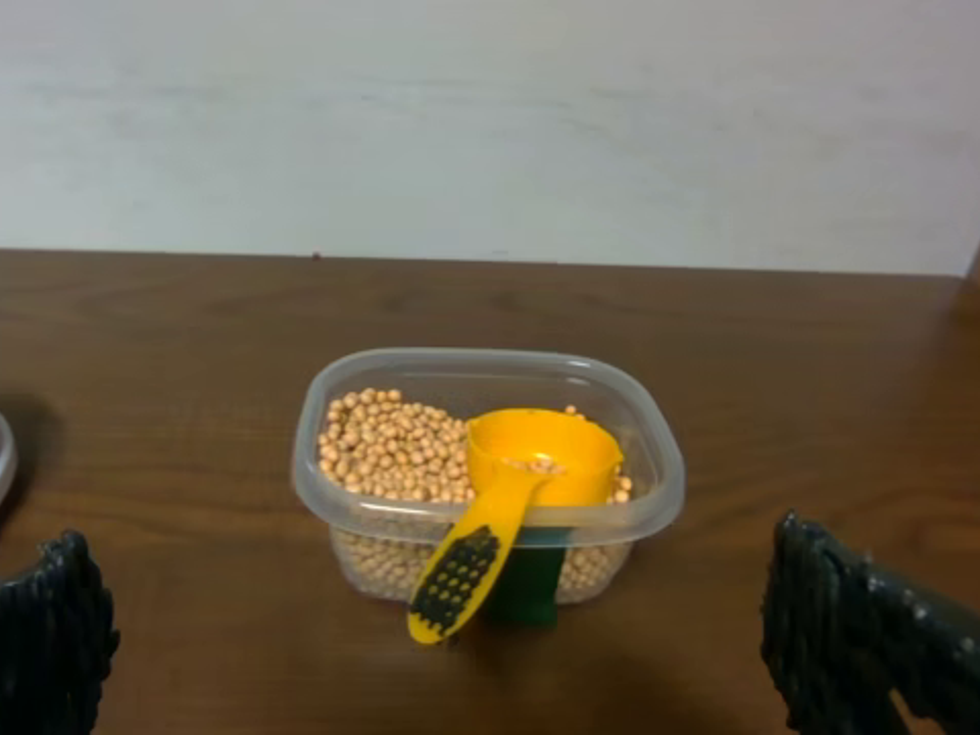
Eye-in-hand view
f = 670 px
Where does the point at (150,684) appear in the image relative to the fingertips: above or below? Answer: In the image, the point at (150,684) is below the fingertips.
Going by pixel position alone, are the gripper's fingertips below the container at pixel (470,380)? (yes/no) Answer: Yes.
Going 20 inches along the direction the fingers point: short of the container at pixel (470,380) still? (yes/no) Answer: no
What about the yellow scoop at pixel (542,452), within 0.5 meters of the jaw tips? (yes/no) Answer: yes
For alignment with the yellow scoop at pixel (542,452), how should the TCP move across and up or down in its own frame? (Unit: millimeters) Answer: It's 55 millimeters to the right and 94 millimeters down in the gripper's frame.
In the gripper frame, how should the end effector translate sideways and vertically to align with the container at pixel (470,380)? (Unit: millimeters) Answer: To line the gripper up with the container at pixel (470,380) in its own frame, it should move 23 millimeters to the right and 73 millimeters down.
